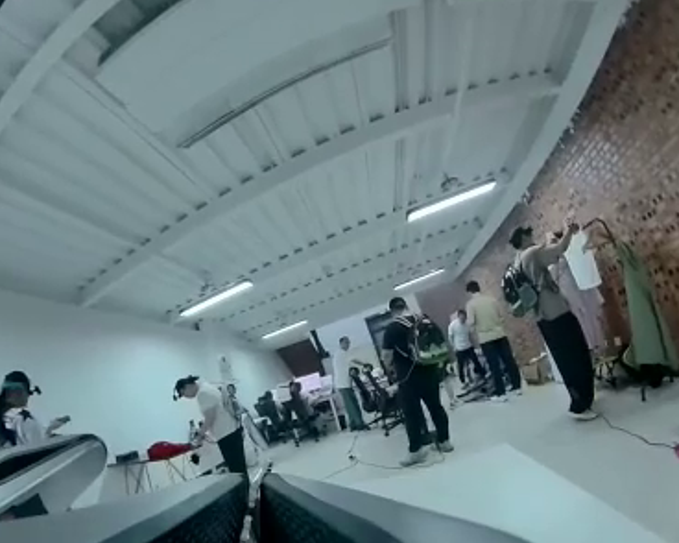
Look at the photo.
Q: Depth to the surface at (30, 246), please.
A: 1.59 meters
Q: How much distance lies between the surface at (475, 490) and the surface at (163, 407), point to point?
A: 3.82 meters
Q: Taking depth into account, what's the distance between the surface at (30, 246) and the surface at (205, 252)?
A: 1.91 meters
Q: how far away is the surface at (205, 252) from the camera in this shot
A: 3.10 meters
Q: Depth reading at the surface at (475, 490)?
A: 0.47 meters
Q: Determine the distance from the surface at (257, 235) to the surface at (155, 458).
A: 2.74 meters
